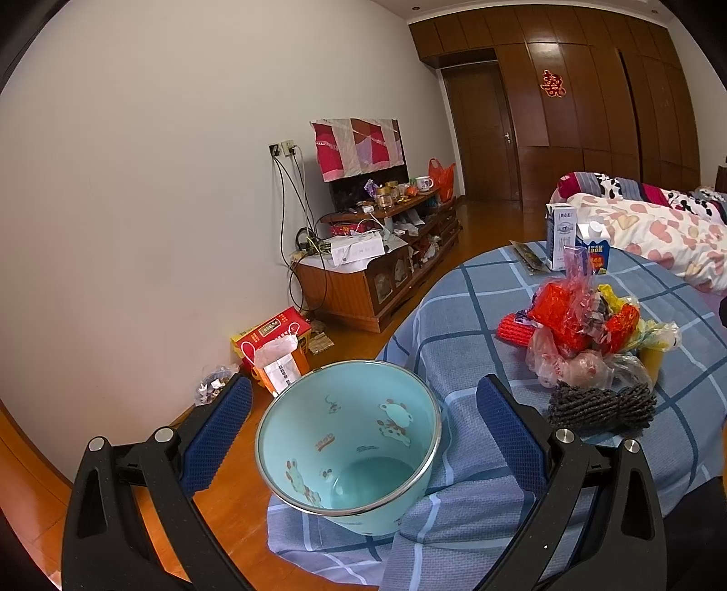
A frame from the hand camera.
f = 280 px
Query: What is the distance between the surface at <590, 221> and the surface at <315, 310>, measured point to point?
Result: 58.0 inches
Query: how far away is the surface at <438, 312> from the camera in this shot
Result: 17.3 inches
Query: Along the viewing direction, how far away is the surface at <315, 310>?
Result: 65.3 inches
